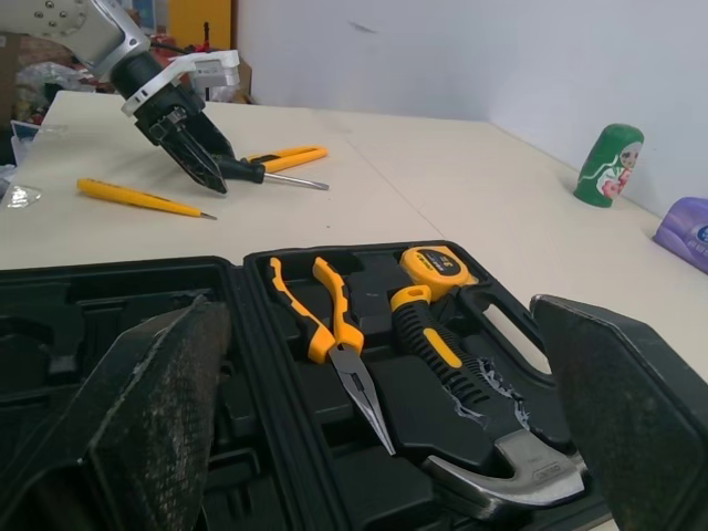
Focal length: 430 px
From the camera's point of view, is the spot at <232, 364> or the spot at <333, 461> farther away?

The spot at <232, 364>

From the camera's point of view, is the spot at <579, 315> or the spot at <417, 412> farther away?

The spot at <417, 412>

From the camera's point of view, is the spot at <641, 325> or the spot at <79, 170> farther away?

The spot at <79, 170>

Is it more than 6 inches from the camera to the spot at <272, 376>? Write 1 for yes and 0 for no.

1

